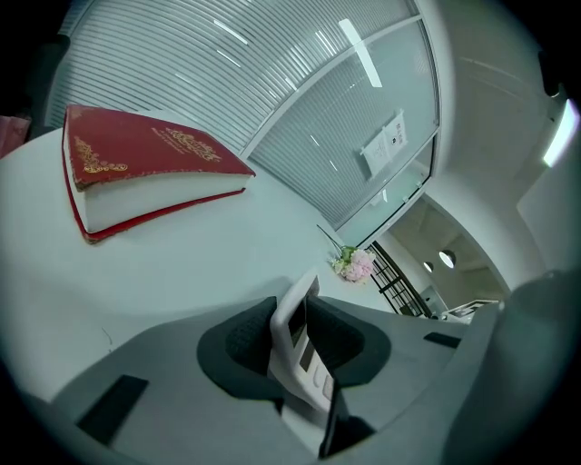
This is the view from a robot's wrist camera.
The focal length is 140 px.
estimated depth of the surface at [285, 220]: 14.3 in
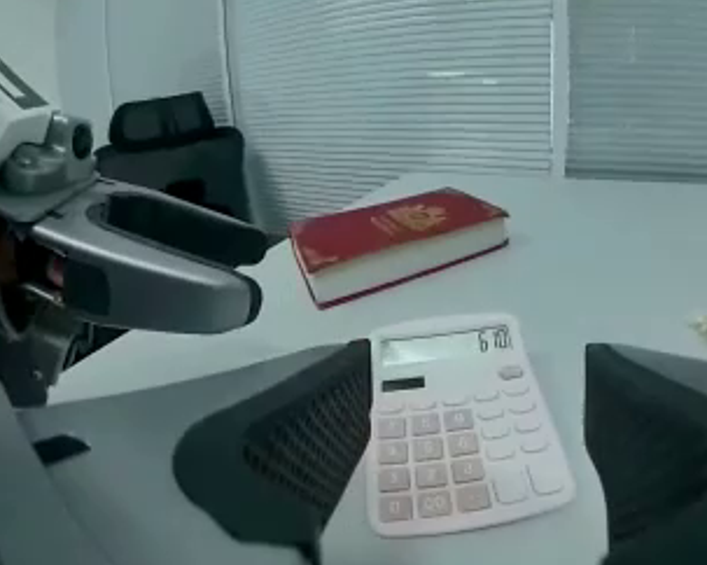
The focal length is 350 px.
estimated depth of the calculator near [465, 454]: 9.0 in
